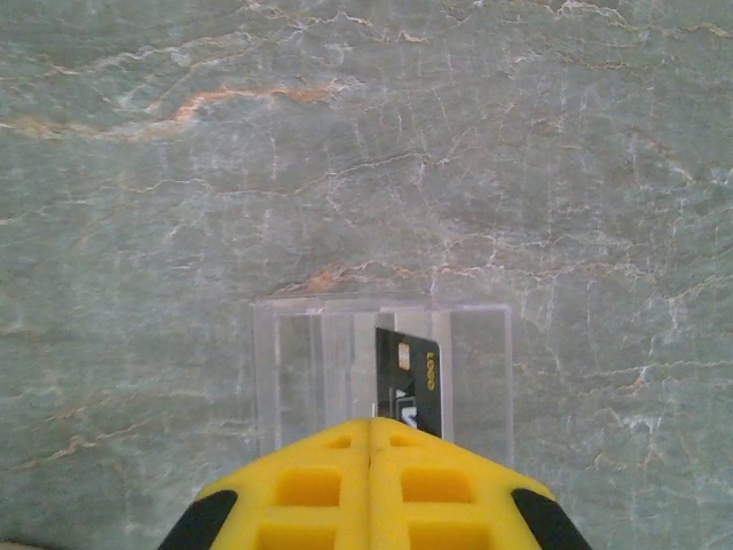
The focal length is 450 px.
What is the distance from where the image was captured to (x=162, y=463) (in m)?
0.236

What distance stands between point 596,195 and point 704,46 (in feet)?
0.363

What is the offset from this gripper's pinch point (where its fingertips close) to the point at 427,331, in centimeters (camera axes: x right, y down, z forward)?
(3.1, -0.2, 15.6)

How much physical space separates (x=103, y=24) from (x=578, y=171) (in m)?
0.267

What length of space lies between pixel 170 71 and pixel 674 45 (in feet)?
0.933

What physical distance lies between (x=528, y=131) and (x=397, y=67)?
0.082 meters

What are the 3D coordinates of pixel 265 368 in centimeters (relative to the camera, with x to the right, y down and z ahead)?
(-5.7, 5.2, 24.0)

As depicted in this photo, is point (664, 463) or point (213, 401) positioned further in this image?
point (664, 463)

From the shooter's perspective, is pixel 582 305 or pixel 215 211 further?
pixel 582 305

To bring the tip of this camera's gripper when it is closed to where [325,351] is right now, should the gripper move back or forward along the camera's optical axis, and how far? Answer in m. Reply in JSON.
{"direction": "forward", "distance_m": 0.150}

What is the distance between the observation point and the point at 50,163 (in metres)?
0.226

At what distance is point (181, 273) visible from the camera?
0.769 feet

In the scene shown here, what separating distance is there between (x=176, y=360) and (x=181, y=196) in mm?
86

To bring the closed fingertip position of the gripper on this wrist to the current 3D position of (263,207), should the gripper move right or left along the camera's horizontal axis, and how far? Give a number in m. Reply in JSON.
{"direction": "left", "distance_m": 0.057}

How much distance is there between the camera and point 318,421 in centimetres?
24.4

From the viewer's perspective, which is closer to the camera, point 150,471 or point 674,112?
point 150,471

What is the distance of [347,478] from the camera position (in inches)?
2.69

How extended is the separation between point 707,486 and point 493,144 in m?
0.244

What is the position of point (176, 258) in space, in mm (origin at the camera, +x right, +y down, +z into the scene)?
(-102, -7, 234)

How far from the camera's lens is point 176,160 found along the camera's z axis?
9.16 inches

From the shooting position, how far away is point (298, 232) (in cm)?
24.0

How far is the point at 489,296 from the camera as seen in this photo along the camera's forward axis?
25.2 centimetres

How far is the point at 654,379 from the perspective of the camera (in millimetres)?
264

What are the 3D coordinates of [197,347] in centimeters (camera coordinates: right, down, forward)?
(-9.2, 4.0, 23.6)

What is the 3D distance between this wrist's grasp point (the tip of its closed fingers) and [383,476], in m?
0.026
